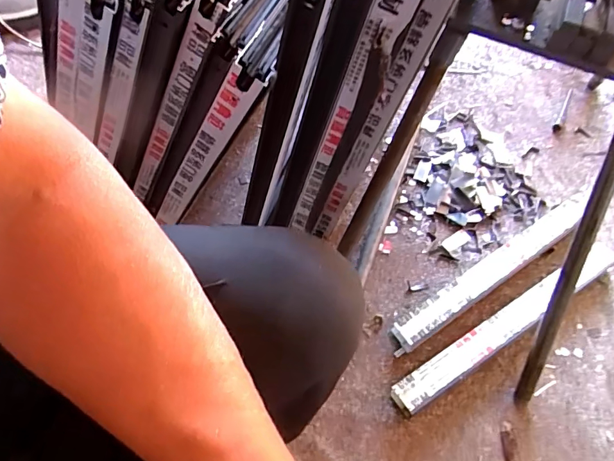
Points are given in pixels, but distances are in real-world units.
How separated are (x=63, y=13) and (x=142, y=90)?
0.334ft

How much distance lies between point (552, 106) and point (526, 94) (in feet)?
0.198

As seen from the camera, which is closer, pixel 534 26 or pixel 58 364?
pixel 58 364

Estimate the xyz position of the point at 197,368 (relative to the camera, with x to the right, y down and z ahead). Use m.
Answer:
(-0.053, 0.067, 0.219)

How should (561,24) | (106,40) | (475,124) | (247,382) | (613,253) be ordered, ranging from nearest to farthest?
(247,382) → (106,40) → (561,24) → (613,253) → (475,124)

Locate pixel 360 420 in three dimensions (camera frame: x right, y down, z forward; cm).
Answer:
(7.9, 27.8, 65.9)

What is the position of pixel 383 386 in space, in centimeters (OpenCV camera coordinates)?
(11.6, 23.7, 68.7)

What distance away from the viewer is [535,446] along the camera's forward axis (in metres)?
0.662

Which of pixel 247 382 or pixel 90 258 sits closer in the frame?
pixel 90 258

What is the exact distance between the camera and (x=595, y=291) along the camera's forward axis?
77.9 centimetres

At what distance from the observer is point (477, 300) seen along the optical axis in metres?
0.738

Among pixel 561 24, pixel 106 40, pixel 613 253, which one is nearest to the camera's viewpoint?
pixel 106 40

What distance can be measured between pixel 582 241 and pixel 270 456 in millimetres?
560

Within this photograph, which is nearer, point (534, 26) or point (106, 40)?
point (106, 40)

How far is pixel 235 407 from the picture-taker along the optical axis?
0.736ft

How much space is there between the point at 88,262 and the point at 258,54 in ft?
0.842

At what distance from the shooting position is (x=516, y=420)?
2.208ft

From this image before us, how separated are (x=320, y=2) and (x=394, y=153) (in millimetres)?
321

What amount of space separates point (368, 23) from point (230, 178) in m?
0.508

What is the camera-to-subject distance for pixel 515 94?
100.3 centimetres

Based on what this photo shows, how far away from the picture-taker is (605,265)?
779 millimetres

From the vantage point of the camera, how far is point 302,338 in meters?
0.270

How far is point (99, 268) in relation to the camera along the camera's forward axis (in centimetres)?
20.2
